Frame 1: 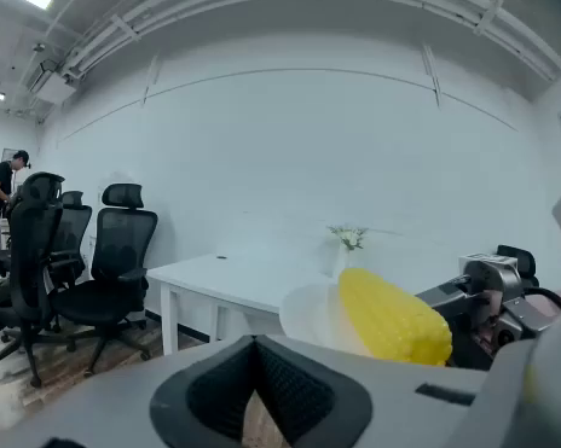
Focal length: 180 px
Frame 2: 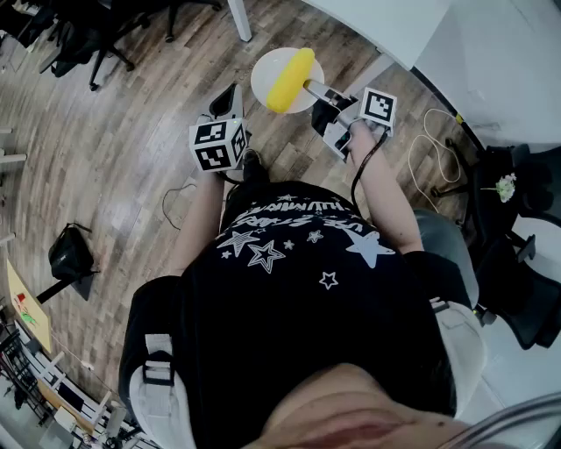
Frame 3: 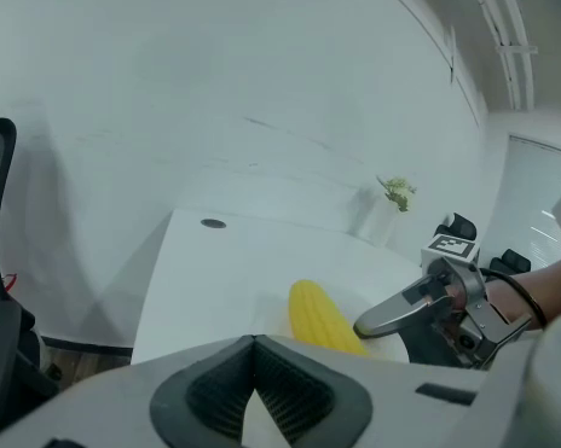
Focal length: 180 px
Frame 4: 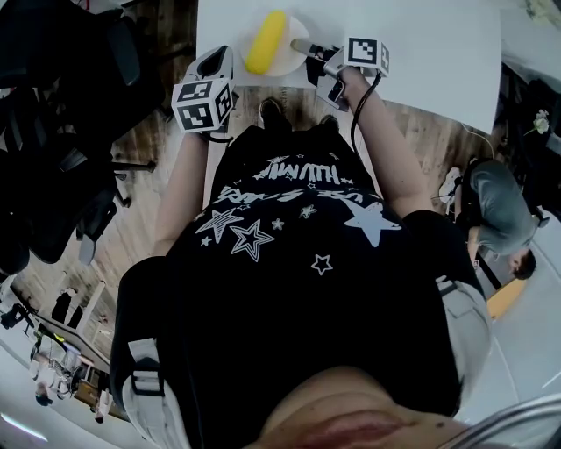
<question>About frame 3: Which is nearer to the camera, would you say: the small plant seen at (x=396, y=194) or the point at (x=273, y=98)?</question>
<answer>the point at (x=273, y=98)</answer>
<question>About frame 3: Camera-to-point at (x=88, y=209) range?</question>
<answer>approx. 0.389 meters</answer>
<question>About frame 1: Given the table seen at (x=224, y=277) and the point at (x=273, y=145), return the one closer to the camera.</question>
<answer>the table seen at (x=224, y=277)</answer>
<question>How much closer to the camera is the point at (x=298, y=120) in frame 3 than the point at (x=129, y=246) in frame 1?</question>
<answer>0.463 meters</answer>
